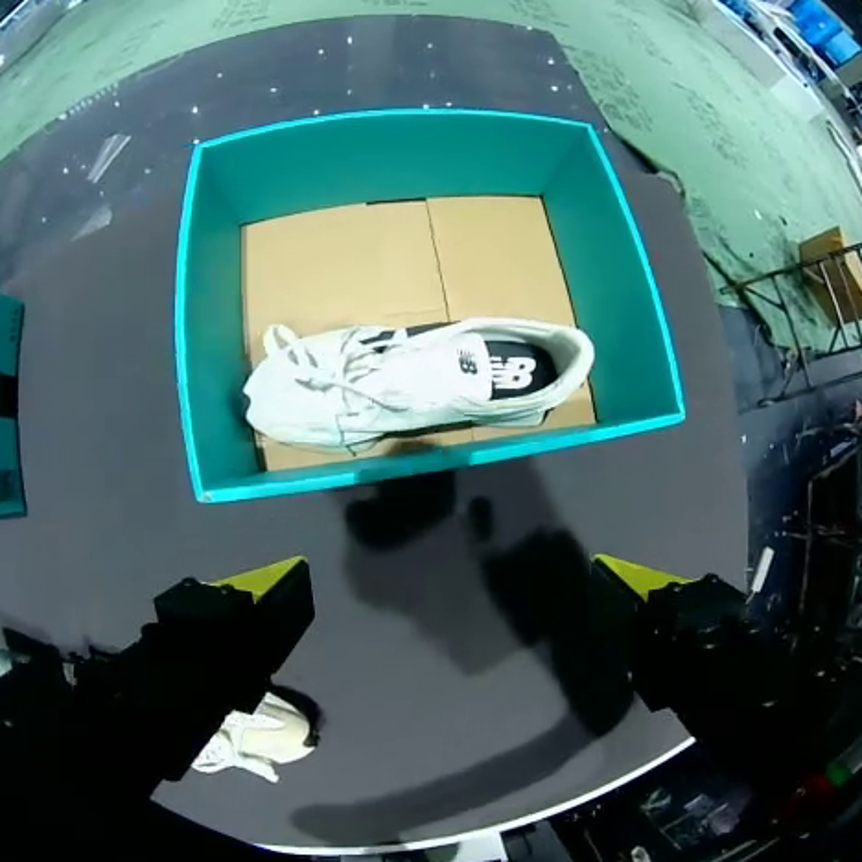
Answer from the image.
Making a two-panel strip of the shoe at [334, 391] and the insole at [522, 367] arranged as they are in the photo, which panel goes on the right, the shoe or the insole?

The insole

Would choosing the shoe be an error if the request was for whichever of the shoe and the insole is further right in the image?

Yes

